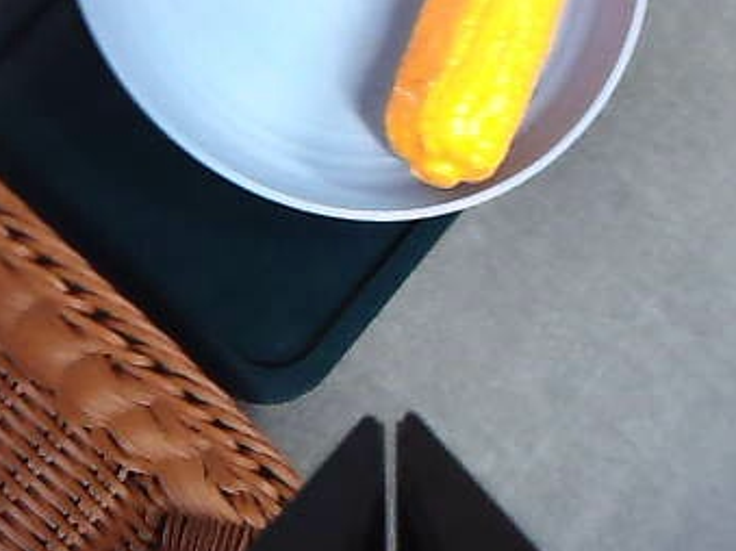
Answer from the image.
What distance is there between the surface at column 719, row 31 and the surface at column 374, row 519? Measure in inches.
13.2 in or so.

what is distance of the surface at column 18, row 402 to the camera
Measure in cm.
Estimated at 32.6 cm.

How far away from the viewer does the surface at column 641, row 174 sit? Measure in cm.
About 37.6 cm.

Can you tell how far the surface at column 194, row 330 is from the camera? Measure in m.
The depth is 0.337 m.

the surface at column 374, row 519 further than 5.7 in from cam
No

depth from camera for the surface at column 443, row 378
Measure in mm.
The camera is 363 mm from the surface at column 443, row 378.

